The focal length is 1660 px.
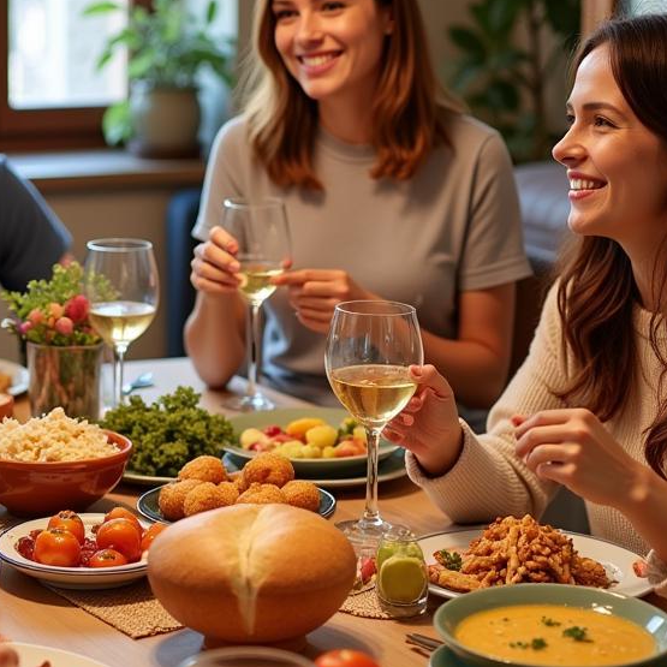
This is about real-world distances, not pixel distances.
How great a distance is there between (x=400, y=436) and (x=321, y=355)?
102 cm

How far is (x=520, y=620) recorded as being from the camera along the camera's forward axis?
4.88 feet

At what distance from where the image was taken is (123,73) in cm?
500

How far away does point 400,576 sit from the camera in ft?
5.21

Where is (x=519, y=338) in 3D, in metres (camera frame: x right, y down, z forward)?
(0.42, 0.01, 3.78)

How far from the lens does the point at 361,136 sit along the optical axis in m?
3.00

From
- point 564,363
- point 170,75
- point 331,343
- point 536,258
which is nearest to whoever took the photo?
point 331,343

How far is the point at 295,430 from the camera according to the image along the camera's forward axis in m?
2.16

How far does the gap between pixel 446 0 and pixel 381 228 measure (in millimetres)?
2216

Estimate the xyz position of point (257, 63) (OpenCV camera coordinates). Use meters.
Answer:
(-0.14, -0.50, 3.05)

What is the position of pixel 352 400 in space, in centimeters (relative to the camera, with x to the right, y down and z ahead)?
(2, 7, 175)

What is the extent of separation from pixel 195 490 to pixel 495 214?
1288mm

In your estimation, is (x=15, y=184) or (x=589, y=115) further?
(x=15, y=184)

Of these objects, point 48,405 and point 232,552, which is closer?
point 232,552

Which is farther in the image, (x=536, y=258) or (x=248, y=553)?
(x=536, y=258)

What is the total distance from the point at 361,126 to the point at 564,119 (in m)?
2.06

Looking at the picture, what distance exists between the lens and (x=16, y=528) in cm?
175

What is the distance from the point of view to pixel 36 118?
190 inches

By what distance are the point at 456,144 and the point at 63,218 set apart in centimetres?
187

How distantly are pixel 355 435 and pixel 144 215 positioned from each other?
264cm

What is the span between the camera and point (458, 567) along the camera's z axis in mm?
1694

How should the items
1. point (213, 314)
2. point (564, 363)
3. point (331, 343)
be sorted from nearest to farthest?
point (331, 343) → point (564, 363) → point (213, 314)

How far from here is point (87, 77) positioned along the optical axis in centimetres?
492
